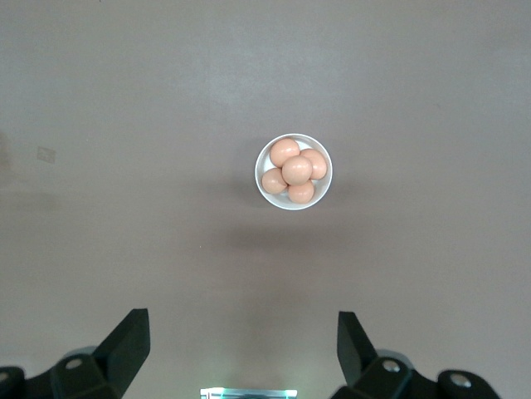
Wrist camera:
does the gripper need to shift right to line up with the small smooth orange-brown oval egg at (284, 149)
yep
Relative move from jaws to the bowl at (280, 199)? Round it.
right 1 inch, up 1 inch and forward 14 inches
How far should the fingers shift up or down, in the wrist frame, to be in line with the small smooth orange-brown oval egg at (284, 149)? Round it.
up 4 inches
